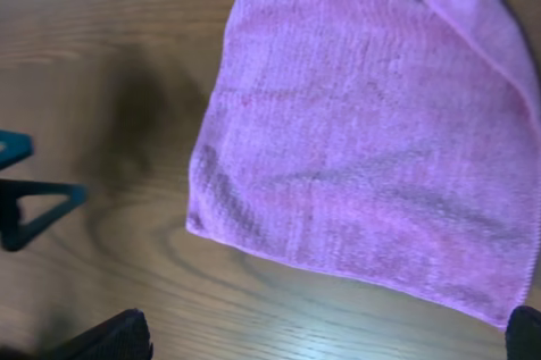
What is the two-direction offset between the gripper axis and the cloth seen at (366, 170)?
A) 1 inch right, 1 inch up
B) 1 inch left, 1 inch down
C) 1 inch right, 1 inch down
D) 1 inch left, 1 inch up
C
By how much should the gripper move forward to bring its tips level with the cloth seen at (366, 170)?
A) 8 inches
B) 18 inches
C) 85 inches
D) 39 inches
A
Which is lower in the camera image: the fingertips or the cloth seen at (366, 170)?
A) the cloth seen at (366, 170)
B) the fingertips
B
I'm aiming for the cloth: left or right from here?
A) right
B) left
A
